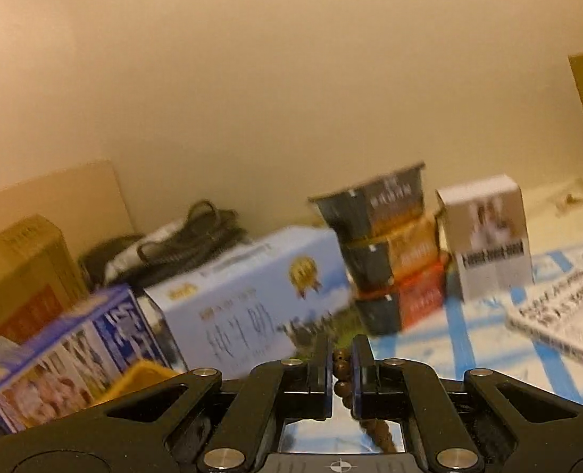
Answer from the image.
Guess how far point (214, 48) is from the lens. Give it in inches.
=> 48.6 inches
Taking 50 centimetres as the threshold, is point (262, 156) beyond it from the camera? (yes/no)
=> Yes
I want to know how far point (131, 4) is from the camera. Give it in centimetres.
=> 126.0 centimetres
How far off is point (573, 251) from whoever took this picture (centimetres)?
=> 64.6 centimetres
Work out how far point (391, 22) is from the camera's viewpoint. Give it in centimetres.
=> 105.5 centimetres
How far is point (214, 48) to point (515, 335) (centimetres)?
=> 123.3 centimetres
